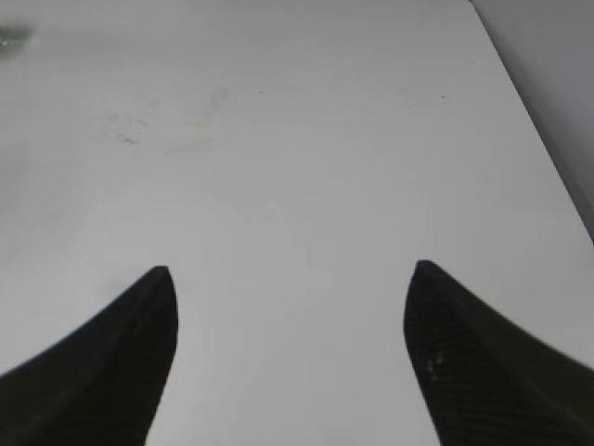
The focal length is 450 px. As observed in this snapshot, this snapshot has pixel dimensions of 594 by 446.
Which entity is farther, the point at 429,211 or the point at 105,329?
the point at 429,211

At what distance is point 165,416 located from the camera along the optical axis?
0.902 ft

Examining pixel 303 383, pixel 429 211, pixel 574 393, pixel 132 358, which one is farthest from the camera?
pixel 429 211

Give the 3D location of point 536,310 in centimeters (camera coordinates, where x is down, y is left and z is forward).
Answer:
(7.3, -16.7, 32.3)

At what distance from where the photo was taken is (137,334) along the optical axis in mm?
93

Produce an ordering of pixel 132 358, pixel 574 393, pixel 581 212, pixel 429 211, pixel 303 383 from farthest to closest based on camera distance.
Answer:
pixel 581 212
pixel 429 211
pixel 303 383
pixel 132 358
pixel 574 393

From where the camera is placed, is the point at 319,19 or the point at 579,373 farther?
the point at 319,19

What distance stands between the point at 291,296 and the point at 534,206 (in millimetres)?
217

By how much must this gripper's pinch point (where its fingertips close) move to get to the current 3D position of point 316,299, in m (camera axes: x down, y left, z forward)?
(0.041, -0.014, 0.202)

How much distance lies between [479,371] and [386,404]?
0.221 metres

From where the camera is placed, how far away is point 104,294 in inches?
12.71

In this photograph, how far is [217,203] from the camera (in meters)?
0.375

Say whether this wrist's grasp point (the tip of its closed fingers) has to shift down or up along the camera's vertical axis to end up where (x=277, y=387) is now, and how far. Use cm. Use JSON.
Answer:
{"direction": "down", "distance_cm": 8.8}

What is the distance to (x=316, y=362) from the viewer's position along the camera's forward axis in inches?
11.66

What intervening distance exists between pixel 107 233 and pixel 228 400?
0.530ft

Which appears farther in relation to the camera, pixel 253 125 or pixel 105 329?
pixel 253 125

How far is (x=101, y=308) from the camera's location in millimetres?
315

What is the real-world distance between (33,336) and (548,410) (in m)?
0.323

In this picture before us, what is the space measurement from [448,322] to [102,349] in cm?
6.7

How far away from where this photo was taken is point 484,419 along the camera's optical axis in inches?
3.14

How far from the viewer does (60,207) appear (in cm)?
36.9

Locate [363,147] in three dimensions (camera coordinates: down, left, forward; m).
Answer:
(-0.054, -0.059, 0.419)

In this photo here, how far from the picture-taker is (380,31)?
543 mm

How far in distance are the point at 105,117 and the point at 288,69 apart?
19.2 centimetres

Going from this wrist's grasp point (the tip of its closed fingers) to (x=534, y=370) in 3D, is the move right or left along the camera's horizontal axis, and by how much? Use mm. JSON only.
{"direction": "right", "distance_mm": 39}

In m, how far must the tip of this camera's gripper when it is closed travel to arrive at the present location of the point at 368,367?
0.196

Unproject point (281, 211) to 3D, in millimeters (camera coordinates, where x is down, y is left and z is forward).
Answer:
(4, 14, 372)
